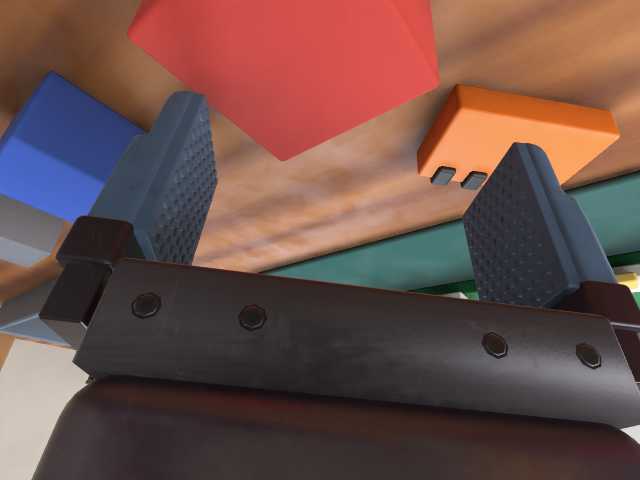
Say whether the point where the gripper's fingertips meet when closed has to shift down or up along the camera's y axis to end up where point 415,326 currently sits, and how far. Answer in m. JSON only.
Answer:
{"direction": "down", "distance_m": 0.042}

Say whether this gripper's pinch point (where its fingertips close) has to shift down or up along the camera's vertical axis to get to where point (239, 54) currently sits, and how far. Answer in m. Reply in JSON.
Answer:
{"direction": "up", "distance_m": 0.029}

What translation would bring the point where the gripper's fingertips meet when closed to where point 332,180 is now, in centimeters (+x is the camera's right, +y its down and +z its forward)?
(-0.3, -1.3, 11.9)

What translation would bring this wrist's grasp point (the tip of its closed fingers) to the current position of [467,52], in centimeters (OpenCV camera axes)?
(5.2, -5.4, 3.2)

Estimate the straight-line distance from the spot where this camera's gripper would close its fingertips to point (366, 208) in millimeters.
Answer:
148

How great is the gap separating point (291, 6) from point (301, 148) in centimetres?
5.4

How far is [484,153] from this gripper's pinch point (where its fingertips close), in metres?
0.096

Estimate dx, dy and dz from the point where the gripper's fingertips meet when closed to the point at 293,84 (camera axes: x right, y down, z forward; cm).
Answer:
(-1.9, -2.3, -1.0)

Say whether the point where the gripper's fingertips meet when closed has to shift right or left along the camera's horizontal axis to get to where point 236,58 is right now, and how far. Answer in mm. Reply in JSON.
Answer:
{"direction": "left", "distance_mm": 36}

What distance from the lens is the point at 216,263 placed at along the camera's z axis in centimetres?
38.6

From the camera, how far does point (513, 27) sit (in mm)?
149

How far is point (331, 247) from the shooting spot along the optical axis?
0.335 m

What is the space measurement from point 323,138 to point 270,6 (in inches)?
1.96

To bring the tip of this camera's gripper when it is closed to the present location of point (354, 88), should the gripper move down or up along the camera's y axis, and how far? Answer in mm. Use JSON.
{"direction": "up", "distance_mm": 22}

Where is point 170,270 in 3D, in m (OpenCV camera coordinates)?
(-0.027, 0.005, 0.067)

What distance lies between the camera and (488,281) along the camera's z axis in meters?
0.120

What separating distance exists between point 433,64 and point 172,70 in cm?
8.1

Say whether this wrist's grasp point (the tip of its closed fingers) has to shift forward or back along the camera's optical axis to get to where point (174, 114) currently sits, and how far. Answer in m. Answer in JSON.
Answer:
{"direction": "back", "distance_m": 0.027}

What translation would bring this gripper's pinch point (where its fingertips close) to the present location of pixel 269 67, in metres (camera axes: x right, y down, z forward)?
(-0.026, -0.026, -0.015)

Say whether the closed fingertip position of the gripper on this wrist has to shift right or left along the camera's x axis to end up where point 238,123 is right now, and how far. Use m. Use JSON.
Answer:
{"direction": "left", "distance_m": 0.041}
